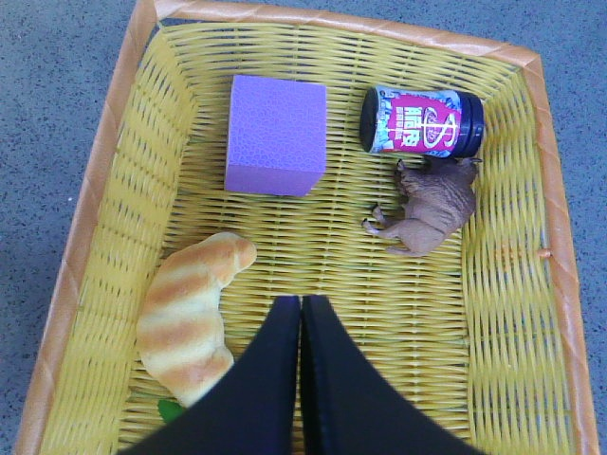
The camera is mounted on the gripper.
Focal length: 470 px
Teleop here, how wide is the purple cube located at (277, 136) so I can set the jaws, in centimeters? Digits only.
6.0
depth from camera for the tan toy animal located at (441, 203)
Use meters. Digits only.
0.322
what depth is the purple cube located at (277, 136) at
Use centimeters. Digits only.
28.7
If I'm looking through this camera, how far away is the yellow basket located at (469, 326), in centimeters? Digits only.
32.4
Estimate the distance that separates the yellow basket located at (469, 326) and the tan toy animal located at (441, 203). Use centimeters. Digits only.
8.7
